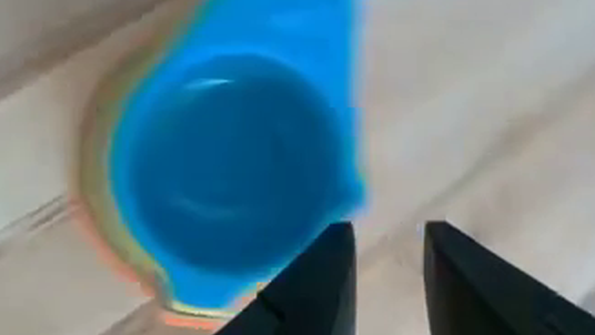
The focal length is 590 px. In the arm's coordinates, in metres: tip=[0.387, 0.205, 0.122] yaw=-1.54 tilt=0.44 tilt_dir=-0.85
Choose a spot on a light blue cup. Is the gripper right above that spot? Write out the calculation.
Light blue cup: at (233, 181)
Going straight down, the gripper lands at: (302, 193)
Error right in the picture ≈ -0.019 m
Error up in the picture ≈ 0.004 m
Picture right, in the arm's axes = (cos(yaw), sin(yaw)) = (cos(-1.54), sin(-1.54)) = (0.031, -1.000)
Picture up, in the arm's axes = (-sin(yaw), cos(yaw)) = (1.000, 0.031)
Move = error right · picture right + error up · picture up = -0.019 · (0.031, -1.000) + 0.004 · (1.000, 0.031) = (0.003, 0.019) m
Goal = tip + move = (0.387, 0.205) + (0.003, 0.019) = (0.390, 0.224) m
Length of the move = √(0.003² + 0.019²) = 0.019 m
Lined up (within 0.02 m)? 0.019 < 0.02, so yes
